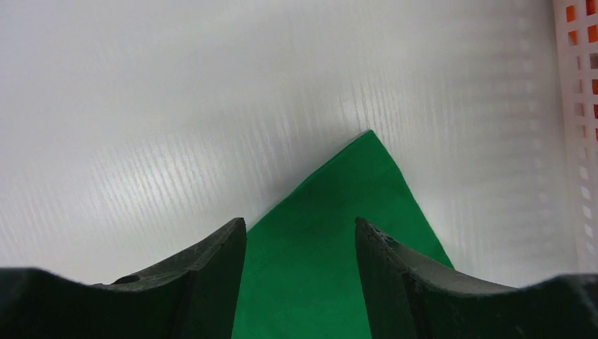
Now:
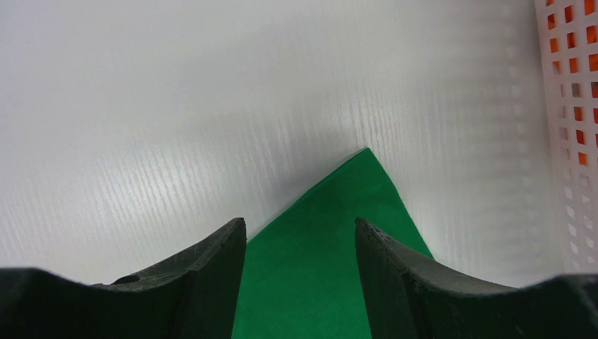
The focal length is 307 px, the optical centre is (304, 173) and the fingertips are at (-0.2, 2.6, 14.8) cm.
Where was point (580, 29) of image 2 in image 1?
out of view
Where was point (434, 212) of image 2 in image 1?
[441, 195]
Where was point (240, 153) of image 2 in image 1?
[237, 139]
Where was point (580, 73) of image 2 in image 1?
[597, 42]
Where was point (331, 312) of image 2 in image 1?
[334, 301]
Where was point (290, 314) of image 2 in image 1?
[293, 304]
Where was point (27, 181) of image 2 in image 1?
[18, 173]
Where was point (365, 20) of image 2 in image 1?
out of view
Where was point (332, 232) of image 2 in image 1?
[335, 218]
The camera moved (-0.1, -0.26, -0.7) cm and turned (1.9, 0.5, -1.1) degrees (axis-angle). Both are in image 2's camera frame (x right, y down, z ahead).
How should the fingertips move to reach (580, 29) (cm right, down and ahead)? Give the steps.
Same point in image 1: out of view, so can't triangulate
Depth by eye ≈ 13.2 cm
Right of the camera ≈ 12.0 cm
Down from the camera ≈ -6.3 cm
Offset = (right, down, depth) - fingertips = (12.0, -6.3, 13.2) - (-0.2, 2.6, 14.8) = (12.2, -8.9, -1.6) cm
Between the fingers? no
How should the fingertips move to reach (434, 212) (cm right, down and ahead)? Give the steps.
Same point in image 1: (441, 195)
Lens distortion: small
With the camera's turn undone = (441, 195) rotated by (-1.9, -0.5, 1.1) degrees = (438, 208)
Shift in x = 438 - 434 = 4 px, too small to triangulate
Depth by eye ≈ 17.6 cm
Right of the camera = (x - centre x) · depth / focal length = (434 - 304) · 17.6 / 307 = 7.5 cm
Down from the camera = (y - centre y) · depth / focal length = (212 - 173) · 17.6 / 307 = 2.2 cm
Offset = (right, down, depth) - fingertips = (7.5, 2.2, 17.6) - (-0.2, 2.6, 14.8) = (7.7, -0.4, 2.8) cm
Between the fingers? no
